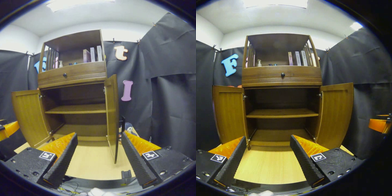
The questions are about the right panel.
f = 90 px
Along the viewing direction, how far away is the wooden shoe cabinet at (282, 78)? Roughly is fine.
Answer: 52cm
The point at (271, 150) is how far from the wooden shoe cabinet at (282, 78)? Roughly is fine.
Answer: 64cm
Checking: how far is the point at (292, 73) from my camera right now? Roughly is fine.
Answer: 53cm
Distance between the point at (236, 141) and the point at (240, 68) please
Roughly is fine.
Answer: 106cm
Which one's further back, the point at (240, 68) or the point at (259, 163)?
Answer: the point at (240, 68)
